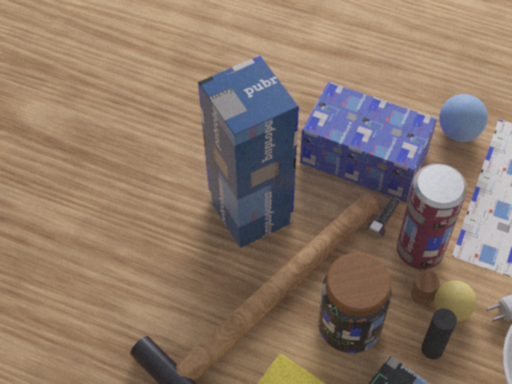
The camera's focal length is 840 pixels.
the box located at (x=250, y=149) vs pixel (x=24, y=43) nearer camera = box located at (x=250, y=149)
the ball located at (x=463, y=118) vs the jar located at (x=354, y=302) nearer camera = jar
the cylinder located at (x=425, y=287) vs pixel (x=501, y=142) nearer camera = cylinder located at (x=425, y=287)
pixel (x=207, y=146) vs pixel (x=187, y=91) nearer camera = pixel (x=207, y=146)
